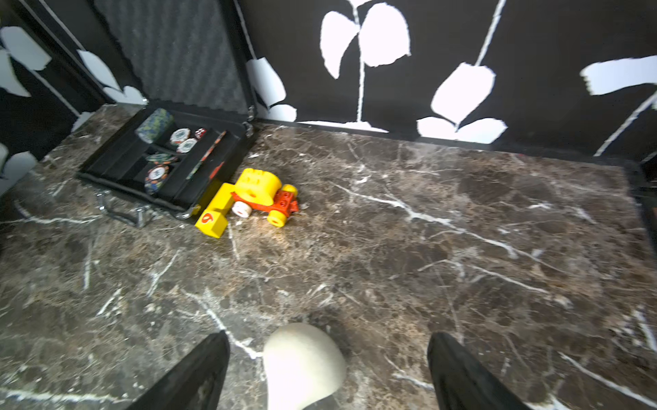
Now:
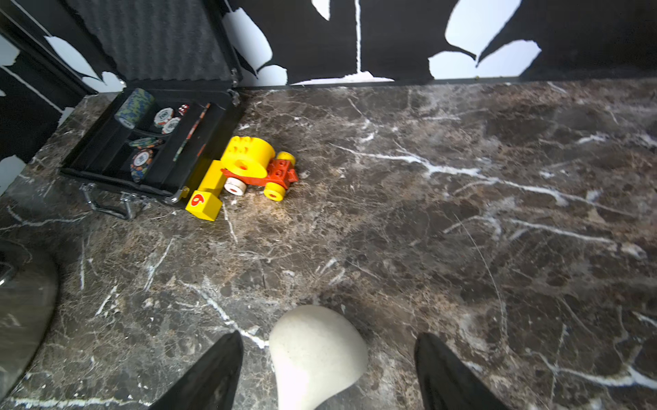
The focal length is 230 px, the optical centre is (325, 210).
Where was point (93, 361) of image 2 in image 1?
[91, 358]
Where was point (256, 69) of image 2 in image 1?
[269, 105]
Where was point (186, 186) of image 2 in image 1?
[198, 204]
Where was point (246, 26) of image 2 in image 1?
[265, 71]
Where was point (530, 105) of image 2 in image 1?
[495, 171]
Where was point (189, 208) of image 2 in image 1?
[199, 225]
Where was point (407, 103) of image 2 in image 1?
[396, 155]
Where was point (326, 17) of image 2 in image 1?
[335, 77]
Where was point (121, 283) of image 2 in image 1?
[126, 287]
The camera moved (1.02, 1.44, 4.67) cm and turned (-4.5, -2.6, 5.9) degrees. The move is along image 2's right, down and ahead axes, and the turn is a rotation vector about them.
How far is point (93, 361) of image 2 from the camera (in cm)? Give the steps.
In image 1: (91, 358)
Lens distortion: small, but non-square pixels can throw off triangulation
Estimated depth ≈ 28.0 cm
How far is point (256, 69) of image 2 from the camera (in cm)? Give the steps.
In image 1: (269, 105)
Lens distortion: small, but non-square pixels can throw off triangulation
Estimated depth ≈ 44.9 cm
